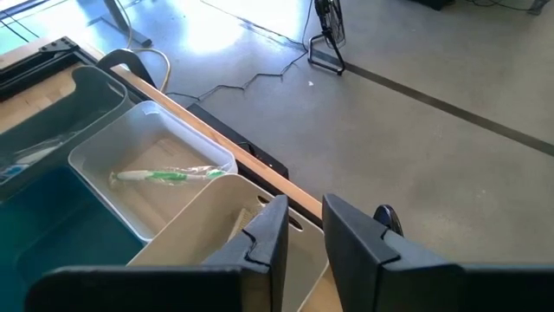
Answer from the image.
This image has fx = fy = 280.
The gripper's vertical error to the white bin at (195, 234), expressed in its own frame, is 13 cm down.
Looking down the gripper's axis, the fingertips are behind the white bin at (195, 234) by 15 cm.
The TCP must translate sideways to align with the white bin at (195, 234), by 10 cm left.
